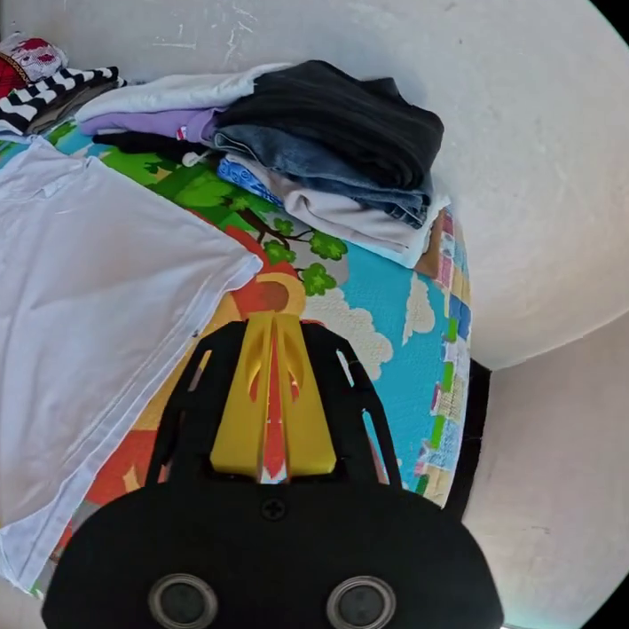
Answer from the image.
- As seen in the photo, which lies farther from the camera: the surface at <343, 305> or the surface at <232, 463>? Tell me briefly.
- The surface at <343, 305>.
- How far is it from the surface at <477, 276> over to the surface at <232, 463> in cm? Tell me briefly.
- They're about 113.8 cm apart.
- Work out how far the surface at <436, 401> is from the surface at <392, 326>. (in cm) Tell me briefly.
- About 14.6 cm.
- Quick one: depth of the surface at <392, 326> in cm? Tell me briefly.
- Approximately 41.3 cm.
